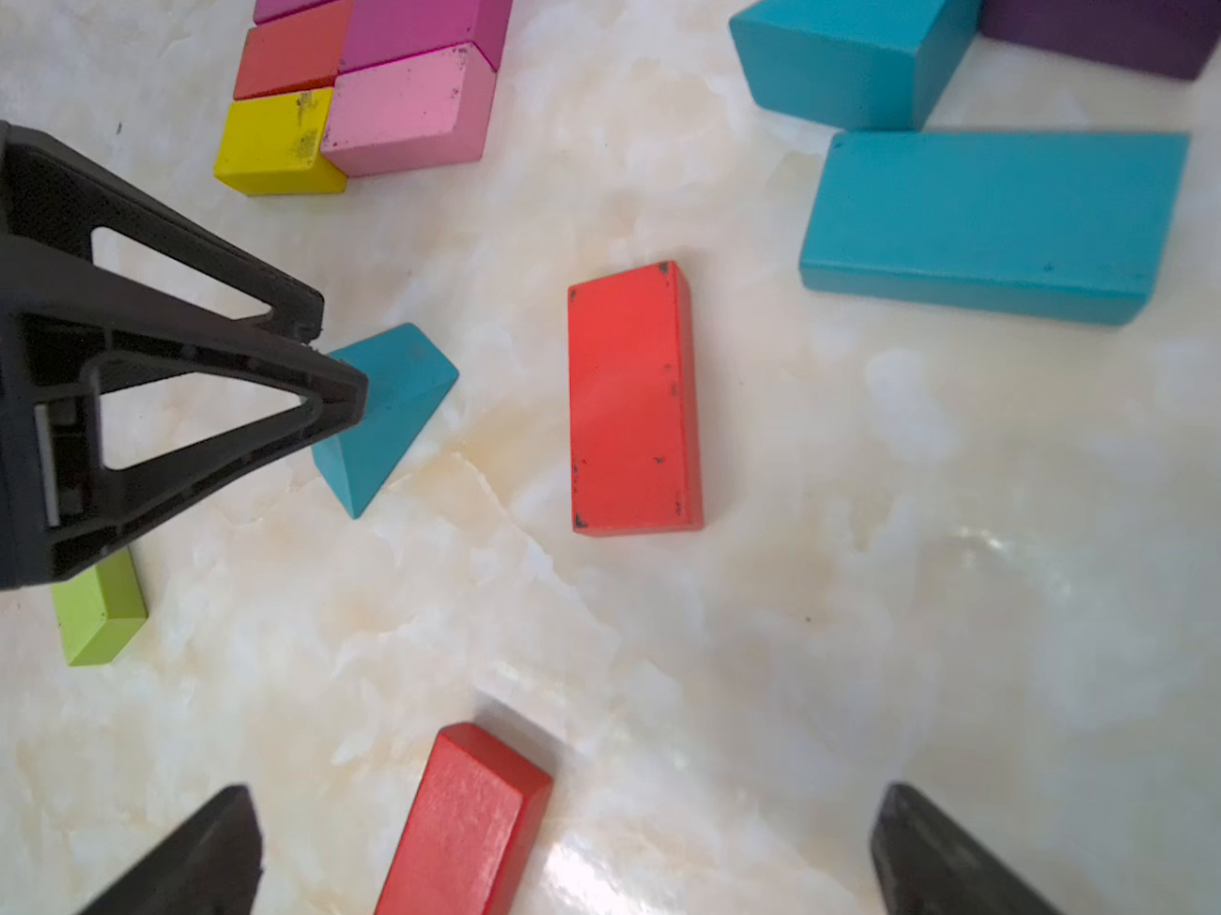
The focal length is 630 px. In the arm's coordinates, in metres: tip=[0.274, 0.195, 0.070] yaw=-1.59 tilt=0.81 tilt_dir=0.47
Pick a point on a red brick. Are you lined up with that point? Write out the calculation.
Red brick: at (455, 877)
Going straight down, the gripper lands at: (683, 759)
Error right in the image ~ -0.053 m
Error up in the image ~ -0.028 m
Image right, in the arm's axes = (cos(yaw), sin(yaw)) = (cos(-1.59), sin(-1.59)) = (-0.019, -1.000)
Image up, in the arm's axes = (-sin(yaw), cos(yaw)) = (1.000, -0.019)
Move = error right * image right + error up * image up = -0.053 * (-0.019, -1.000) + (-0.028) * (1.000, -0.019) = (-0.027, 0.054) m
Target = tip + move = (0.274, 0.195) + (-0.027, 0.054) = (0.247, 0.249) m
Distance to move = sqrt((-0.027)**2 + 0.054**2) = 0.060 m
Lined up (within 0.02 m)? 0.060 >= 0.02, so no
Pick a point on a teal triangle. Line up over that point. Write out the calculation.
Teal triangle: at (395, 408)
Going straight down, the gripper lands at: (683, 759)
Error right in the image ~ -0.080 m
Error up in the image ~ 0.087 m
Image right, in the arm's axes = (cos(yaw), sin(yaw)) = (cos(-1.59), sin(-1.59)) = (-0.019, -1.000)
Image up, in the arm's axes = (-sin(yaw), cos(yaw)) = (1.000, -0.019)
Move = error right * image right + error up * image up = -0.080 * (-0.019, -1.000) + 0.087 * (1.000, -0.019) = (0.089, 0.078) m
Target = tip + move = (0.274, 0.195) + (0.089, 0.078) = (0.363, 0.273) m
Distance to move = sqrt(0.089**2 + 0.078**2) = 0.118 m
Already lined up (within 0.02 m)? 0.118 >= 0.02, so no
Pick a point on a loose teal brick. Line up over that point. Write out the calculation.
Loose teal brick: at (981, 223)
Going straight down, the gripper lands at: (683, 759)
Error right in the image ~ 0.070 m
Error up in the image ~ 0.100 m
Image right, in the arm's axes = (cos(yaw), sin(yaw)) = (cos(-1.59), sin(-1.59)) = (-0.019, -1.000)
Image up, in the arm's axes = (-sin(yaw), cos(yaw)) = (1.000, -0.019)
Move = error right * image right + error up * image up = 0.070 * (-0.019, -1.000) + 0.100 * (1.000, -0.019) = (0.099, -0.072) m
Target = tip + move = (0.274, 0.195) + (0.099, -0.072) = (0.373, 0.123) m
Distance to move = sqrt(0.099**2 + (-0.072)**2) = 0.122 m
Already lined up (within 0.02 m)? 0.122 >= 0.02, so no
